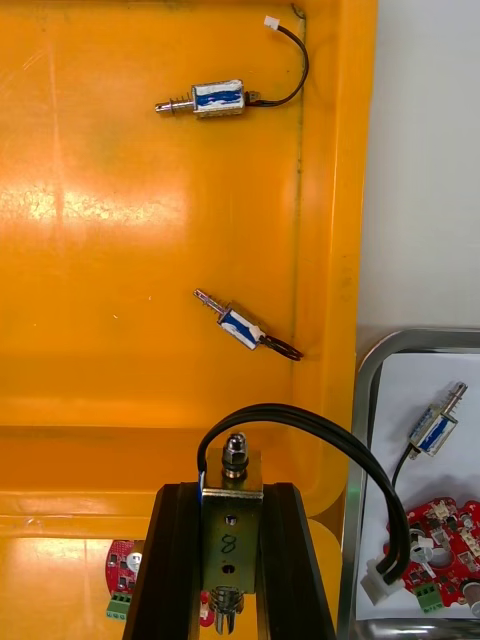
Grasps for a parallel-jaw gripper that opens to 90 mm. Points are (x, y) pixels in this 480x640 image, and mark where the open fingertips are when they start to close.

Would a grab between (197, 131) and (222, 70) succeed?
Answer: Yes

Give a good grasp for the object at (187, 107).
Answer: [[197, 71], [202, 137]]

